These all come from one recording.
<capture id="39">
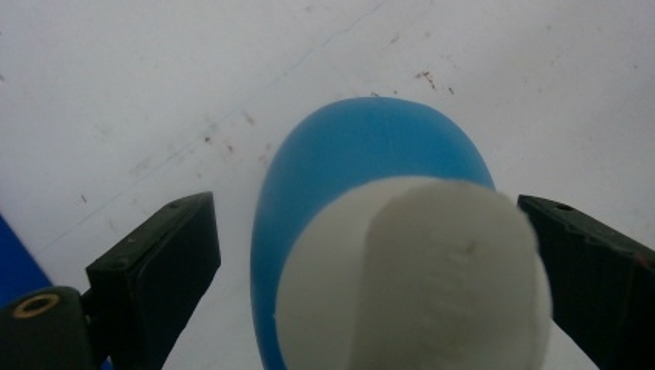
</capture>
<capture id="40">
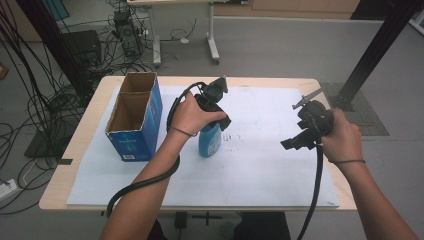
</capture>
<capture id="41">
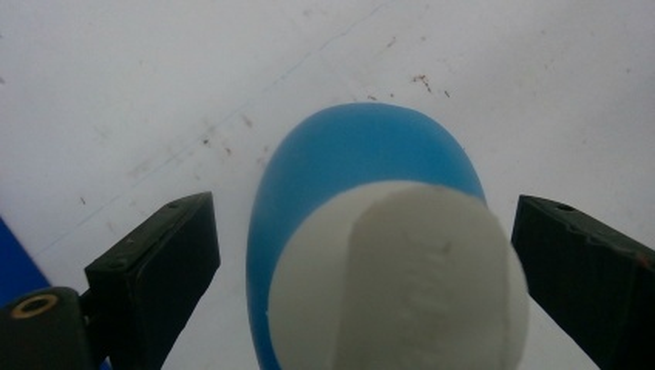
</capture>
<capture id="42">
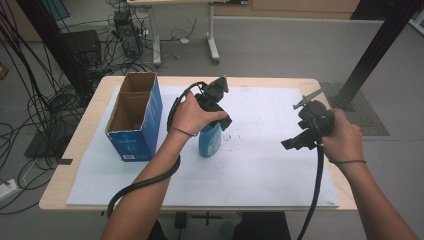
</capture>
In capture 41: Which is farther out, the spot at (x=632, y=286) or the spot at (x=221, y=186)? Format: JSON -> {"answer": "spot at (x=221, y=186)"}
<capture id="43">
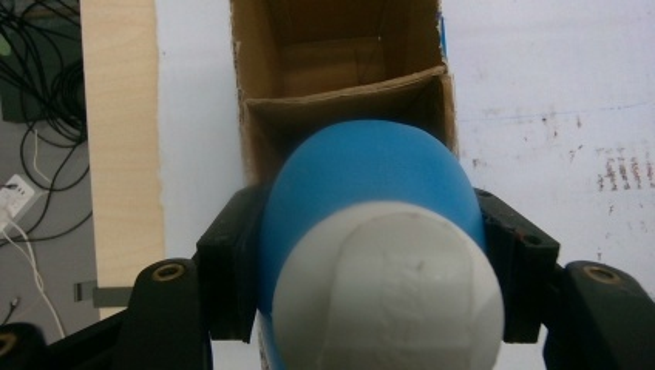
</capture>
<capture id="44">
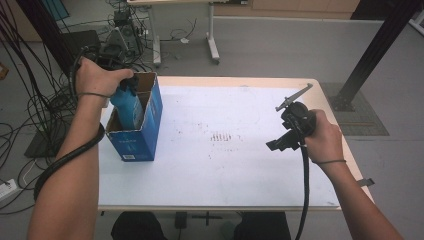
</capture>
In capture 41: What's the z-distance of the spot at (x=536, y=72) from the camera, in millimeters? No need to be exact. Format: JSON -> {"answer_mm": 232}
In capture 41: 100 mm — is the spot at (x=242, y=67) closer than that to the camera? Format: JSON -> {"answer": false}
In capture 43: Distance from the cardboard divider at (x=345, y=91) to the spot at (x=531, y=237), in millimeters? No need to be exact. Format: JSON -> {"answer_mm": 104}
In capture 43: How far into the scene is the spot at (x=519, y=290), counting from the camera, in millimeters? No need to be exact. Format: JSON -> {"answer_mm": 75}
